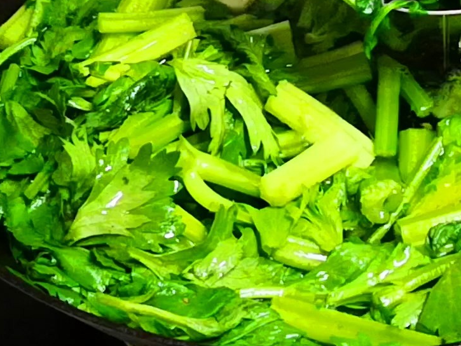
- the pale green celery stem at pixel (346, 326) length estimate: 5 cm
